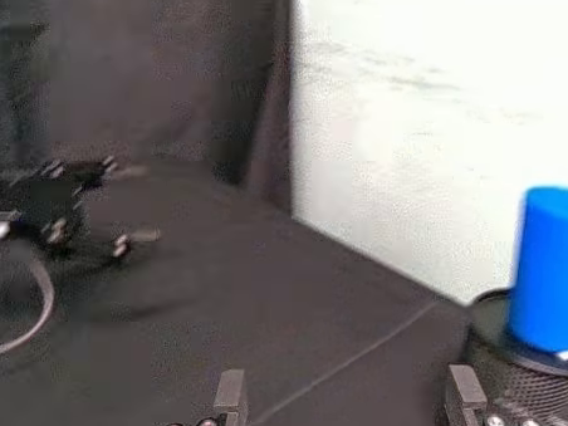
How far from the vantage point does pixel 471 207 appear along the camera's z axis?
758 millimetres

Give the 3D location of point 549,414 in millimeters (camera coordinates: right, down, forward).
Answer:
(145, 110, 259)

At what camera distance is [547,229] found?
243 mm

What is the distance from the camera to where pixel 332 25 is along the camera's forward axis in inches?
36.16

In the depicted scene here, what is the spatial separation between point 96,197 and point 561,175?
62.6cm

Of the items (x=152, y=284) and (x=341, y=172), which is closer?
(x=152, y=284)

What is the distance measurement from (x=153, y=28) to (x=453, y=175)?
54.7 cm

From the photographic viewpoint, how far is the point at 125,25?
811 mm

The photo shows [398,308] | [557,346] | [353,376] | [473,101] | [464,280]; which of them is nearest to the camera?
[557,346]

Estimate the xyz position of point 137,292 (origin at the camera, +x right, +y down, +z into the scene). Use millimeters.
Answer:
(-138, 75, 475)

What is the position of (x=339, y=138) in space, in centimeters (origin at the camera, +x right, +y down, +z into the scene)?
(10.9, -14.4, 96.2)

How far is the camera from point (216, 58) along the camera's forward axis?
91.4cm

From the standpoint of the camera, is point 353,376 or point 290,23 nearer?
point 353,376

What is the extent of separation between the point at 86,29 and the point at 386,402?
0.710 meters

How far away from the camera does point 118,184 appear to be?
0.736 m

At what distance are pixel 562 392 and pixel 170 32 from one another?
800mm

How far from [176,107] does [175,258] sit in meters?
0.441

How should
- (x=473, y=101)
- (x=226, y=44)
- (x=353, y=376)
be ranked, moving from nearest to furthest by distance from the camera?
(x=353, y=376)
(x=473, y=101)
(x=226, y=44)

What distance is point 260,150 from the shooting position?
1.035m

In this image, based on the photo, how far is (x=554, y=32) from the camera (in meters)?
0.610

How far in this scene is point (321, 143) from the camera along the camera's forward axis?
1009mm

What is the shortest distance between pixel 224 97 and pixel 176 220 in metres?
0.392
